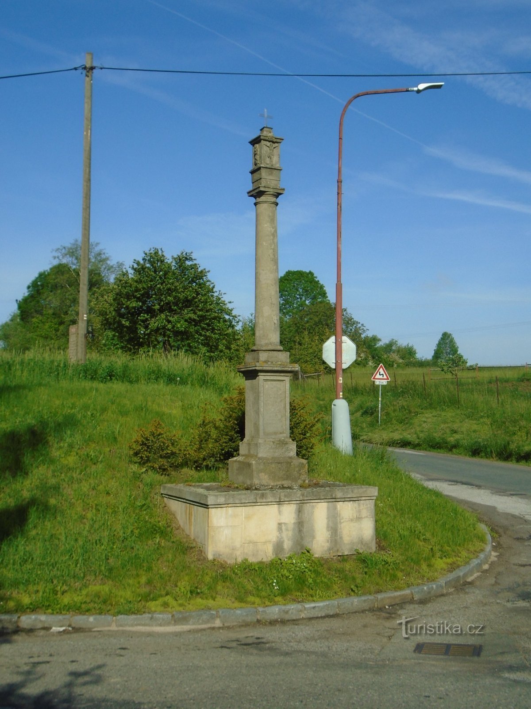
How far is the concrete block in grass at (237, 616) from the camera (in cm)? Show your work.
Edges: (219, 618), (257, 616)
True span ≈ 38.2 cm
Apparent span = √((257 − 219)² + (618 − 616)²) = 38 px
Focal length ≈ 690 px
Depth = focal length × true span / apparent span = 690 × 38.2 / 38 = 693.6 cm
